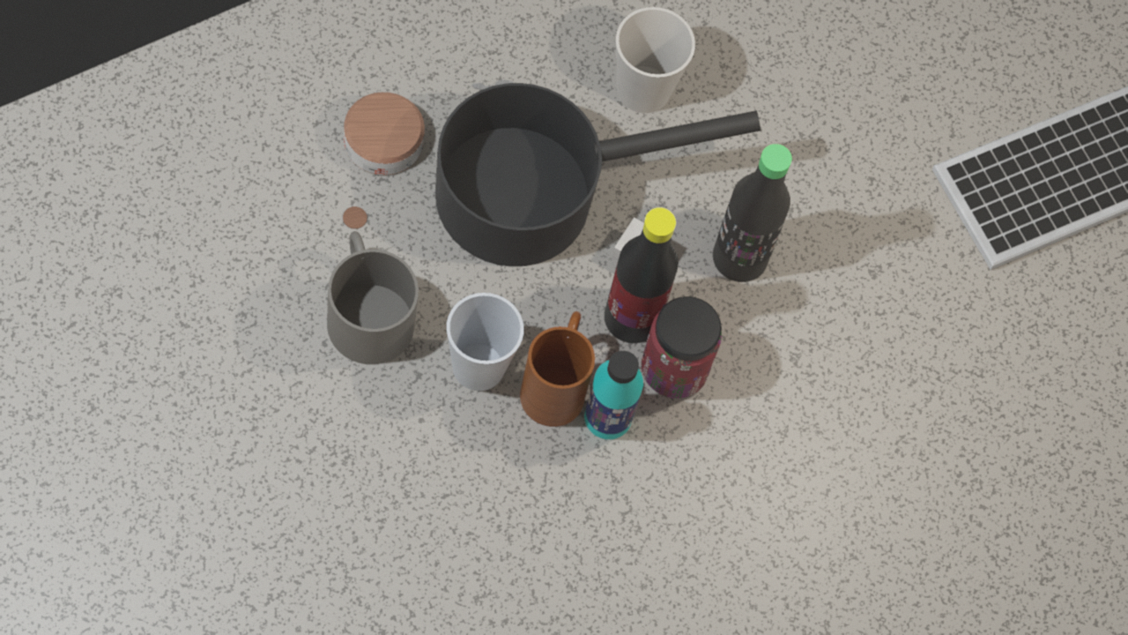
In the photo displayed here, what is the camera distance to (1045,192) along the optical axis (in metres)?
2.92

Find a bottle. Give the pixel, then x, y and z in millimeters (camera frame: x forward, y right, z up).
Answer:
(642, 279), at (2686, 78, 38)

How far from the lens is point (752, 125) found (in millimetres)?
2800

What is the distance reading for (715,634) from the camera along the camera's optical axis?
2703 millimetres

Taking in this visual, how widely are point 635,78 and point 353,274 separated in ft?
1.19

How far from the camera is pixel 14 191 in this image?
282.4 centimetres

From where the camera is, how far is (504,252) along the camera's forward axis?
2811 mm

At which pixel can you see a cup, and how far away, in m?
[651,57], 2.935 m

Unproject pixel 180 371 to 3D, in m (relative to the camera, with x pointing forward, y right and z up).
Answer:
(2.761, -0.391, -0.055)

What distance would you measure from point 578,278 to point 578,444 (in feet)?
0.61

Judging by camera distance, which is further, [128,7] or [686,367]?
[128,7]

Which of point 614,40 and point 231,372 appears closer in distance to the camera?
point 231,372

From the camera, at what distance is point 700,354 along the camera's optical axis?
8.864 ft

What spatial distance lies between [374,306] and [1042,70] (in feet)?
2.61

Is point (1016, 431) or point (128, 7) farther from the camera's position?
point (128, 7)

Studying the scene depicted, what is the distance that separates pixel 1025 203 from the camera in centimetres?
291.2

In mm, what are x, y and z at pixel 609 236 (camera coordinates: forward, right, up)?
(2868, 48, 85)

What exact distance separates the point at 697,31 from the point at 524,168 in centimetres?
26.2

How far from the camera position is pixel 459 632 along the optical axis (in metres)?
2.68
